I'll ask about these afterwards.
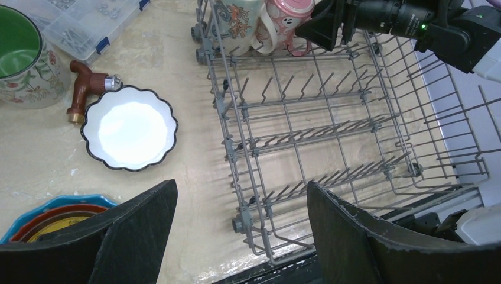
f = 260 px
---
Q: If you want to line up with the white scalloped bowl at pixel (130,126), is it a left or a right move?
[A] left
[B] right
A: [A]
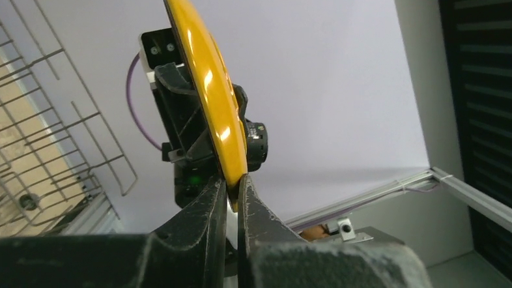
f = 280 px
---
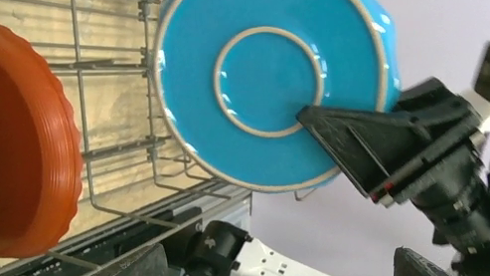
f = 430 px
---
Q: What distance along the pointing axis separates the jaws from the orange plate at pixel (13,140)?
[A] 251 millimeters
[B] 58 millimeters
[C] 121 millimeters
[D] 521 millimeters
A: [C]
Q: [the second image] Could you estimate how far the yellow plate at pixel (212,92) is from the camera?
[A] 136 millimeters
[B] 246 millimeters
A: [A]
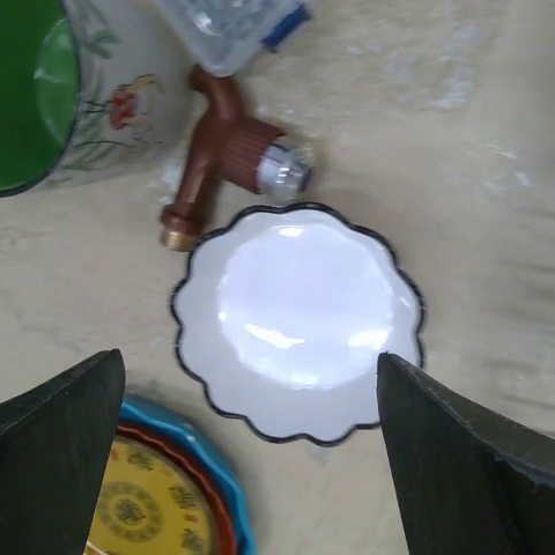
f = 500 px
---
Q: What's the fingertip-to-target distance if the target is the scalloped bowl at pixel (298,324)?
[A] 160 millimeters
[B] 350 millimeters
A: [A]
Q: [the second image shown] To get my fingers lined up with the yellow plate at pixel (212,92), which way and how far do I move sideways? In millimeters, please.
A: Left: 10 millimeters
